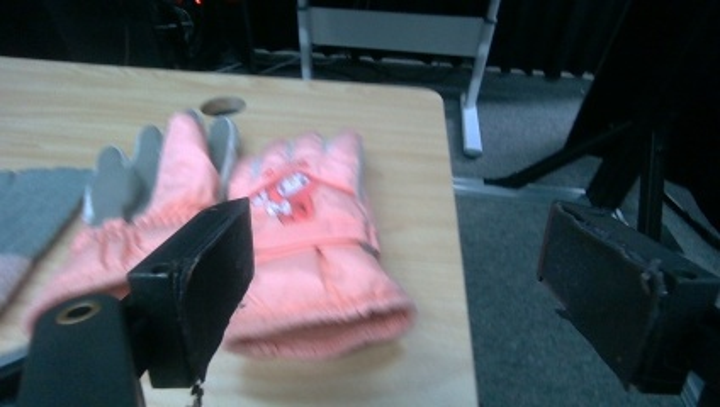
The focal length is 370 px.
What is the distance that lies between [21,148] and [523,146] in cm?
148.6

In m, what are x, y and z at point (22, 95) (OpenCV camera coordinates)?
(-0.389, -0.124, 0.424)

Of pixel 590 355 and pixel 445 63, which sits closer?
pixel 590 355

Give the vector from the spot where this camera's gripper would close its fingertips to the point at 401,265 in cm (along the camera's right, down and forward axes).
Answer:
(2.0, 3.6, 14.2)

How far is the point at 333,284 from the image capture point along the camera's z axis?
18.1cm

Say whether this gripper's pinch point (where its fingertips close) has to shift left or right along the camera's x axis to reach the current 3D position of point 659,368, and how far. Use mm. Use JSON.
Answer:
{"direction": "right", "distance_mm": 43}

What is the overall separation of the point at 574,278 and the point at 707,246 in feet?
4.669

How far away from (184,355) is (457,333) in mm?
184

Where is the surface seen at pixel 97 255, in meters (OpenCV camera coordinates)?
(-0.138, 0.028, 0.193)

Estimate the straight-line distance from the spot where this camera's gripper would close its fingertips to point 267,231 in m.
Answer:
0.120

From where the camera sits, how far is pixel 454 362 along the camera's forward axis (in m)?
0.205

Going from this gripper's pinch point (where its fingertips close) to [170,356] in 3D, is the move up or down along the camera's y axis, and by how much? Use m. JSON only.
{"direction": "down", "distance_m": 0.020}

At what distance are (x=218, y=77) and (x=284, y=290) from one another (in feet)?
1.290

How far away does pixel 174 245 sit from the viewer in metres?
0.070

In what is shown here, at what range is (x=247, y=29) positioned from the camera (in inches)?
60.32

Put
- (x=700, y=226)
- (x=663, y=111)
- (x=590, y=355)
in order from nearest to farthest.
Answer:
(x=590, y=355)
(x=663, y=111)
(x=700, y=226)

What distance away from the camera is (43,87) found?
442 mm

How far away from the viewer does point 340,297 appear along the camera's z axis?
0.176m

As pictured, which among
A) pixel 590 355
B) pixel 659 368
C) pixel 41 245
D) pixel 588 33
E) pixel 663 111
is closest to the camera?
pixel 659 368

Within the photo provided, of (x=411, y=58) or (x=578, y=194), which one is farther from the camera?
(x=411, y=58)

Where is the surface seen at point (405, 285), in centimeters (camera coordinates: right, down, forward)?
(3.0, 5.4, 24.2)

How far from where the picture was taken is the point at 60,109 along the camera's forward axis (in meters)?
0.404

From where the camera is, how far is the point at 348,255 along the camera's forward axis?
19.4 centimetres

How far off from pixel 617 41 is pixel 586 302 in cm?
119.7

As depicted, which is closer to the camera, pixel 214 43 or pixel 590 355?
pixel 590 355

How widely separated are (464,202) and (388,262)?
993mm

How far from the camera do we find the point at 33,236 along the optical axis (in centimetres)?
24.9
